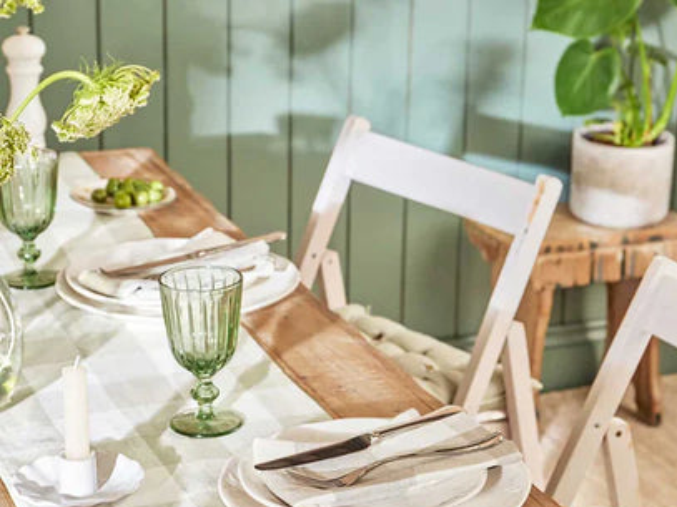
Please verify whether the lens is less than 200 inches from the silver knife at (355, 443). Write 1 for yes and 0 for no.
1
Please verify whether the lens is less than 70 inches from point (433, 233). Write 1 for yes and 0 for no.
0
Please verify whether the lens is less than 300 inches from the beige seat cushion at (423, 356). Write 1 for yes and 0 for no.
1
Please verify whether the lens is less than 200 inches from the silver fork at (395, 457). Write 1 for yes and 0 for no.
1
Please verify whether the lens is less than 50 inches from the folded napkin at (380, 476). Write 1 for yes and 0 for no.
0
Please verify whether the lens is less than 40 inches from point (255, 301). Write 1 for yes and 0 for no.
0
